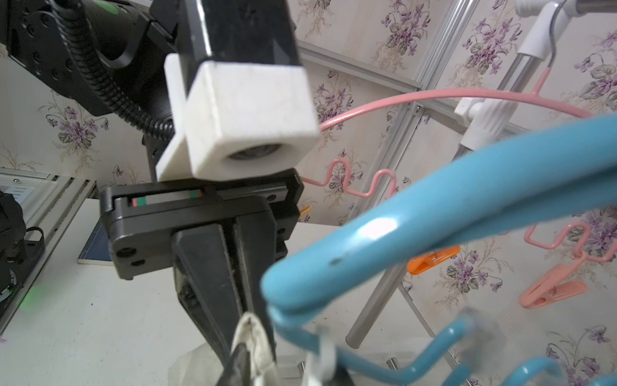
What's the camera depth reading for the point at (33, 101), in m? Tell me briefly.
0.507 m, roughly.
I want to know how far the point at (450, 283) is from the camera. Report lengths in m. Tell me briefly.
Depth: 0.626 m.
How far away from the viewer does the point at (63, 129) sit, in m? Tell me briefly.
I'd say 0.545 m.
How do the point at (416, 114) and the point at (37, 253) compare, which is closer to the camera? Tell me briefly.
The point at (37, 253) sits closer.
Who is nearer to the camera, the point at (343, 12) or the point at (330, 155)? Tell me briefly.
Looks like the point at (343, 12).
Estimate the distance that separates the point at (37, 253) and the point at (63, 129). Report lengths in m. Tell me briefly.
Roughly 0.278 m in a straight line.
Estimate the true distance between the point at (33, 101) and the point at (450, 283). Report lengths in m. Tell me briefly.
About 0.934 m.
